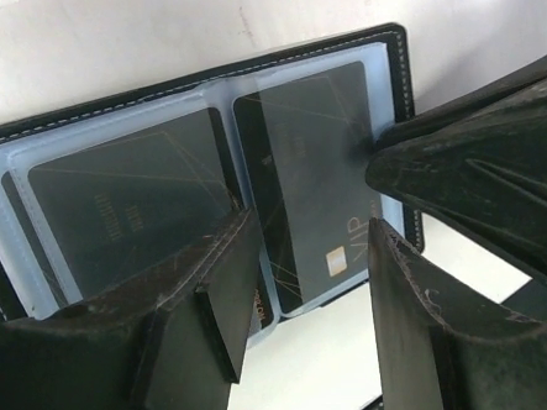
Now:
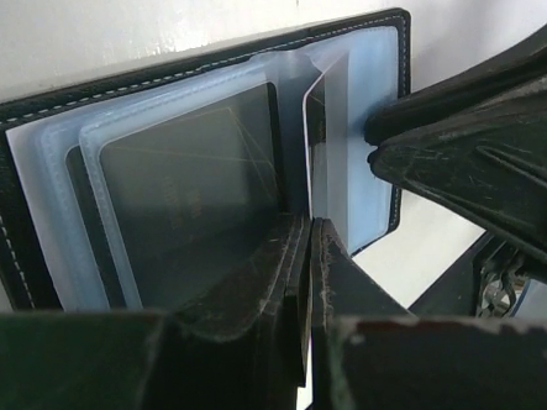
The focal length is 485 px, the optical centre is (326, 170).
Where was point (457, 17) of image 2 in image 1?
[480, 16]
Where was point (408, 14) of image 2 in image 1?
[402, 28]
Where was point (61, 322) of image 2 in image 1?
on the gripper
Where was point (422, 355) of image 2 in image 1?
on the gripper
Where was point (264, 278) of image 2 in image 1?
on the gripper
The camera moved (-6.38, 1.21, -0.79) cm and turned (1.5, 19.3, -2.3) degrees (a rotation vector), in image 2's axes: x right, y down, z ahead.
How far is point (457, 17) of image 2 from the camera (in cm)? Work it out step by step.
In image 1: (480, 16)
Lens distortion: small
Without the rotation = (480, 16) rotated by (-1.5, -19.3, 2.3) degrees = (317, 40)
Shift in x = 317 - 457 = -140 px
Pixels from centre = 317 - 326 = -9 px
Depth = (focal length * move right - pixels from centre * move ahead) / shift = (485 * (-6.38) - (-9) * (-0.79)) / (-140) = (-3094.3 - 7.11) / (-140) = -3101.41 / (-140) = 22.2 cm
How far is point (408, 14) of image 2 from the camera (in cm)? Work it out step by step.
In image 1: (402, 28)
Lens distortion: small
Without the rotation = (402, 28) rotated by (-1.5, -19.3, 2.3) degrees = (243, 41)
Shift in x = 243 - 408 = -165 px
Pixels from centre = 243 - 326 = -83 px
Depth = (focal length * move right - pixels from centre * move ahead) / shift = (485 * (-6.38) - (-83) * (-0.79)) / (-165) = (-3094.3 - 65.57) / (-165) = -3159.87 / (-165) = 19.2 cm
